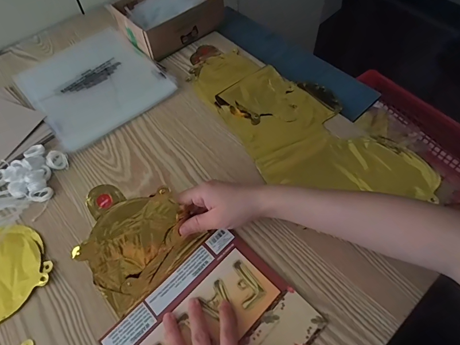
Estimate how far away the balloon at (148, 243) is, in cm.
38.1
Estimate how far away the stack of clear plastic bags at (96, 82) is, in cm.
58.7
